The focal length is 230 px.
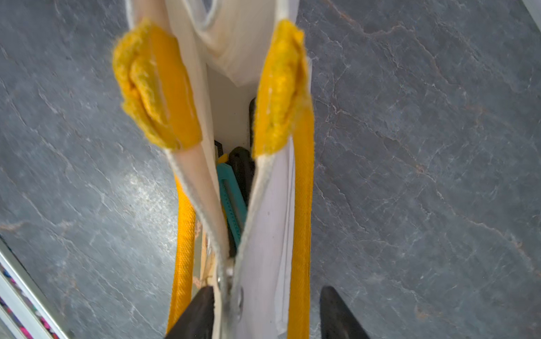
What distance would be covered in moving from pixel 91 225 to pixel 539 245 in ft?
1.897

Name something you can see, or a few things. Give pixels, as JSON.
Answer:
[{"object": "pouch", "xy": [268, 226]}, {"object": "art knife", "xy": [230, 197]}]

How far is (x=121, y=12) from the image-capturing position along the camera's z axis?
0.281m

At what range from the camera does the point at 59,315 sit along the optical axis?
0.307 metres

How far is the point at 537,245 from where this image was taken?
310 millimetres

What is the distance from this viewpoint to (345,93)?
0.291 meters

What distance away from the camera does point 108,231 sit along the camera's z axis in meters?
0.300

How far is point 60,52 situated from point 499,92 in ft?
1.785

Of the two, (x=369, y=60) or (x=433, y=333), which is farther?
(x=433, y=333)

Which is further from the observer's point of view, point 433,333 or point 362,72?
point 433,333

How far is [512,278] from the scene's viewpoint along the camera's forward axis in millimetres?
312

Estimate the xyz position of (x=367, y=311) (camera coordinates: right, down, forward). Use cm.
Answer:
(12.7, 17.3, 31.3)

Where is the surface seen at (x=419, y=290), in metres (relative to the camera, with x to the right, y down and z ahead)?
(0.193, 0.147, 0.312)

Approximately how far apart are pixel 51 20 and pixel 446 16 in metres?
0.481

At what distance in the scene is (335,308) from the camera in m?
0.080

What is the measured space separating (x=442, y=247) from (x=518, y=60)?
231 millimetres

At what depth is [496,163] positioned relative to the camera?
0.989 feet
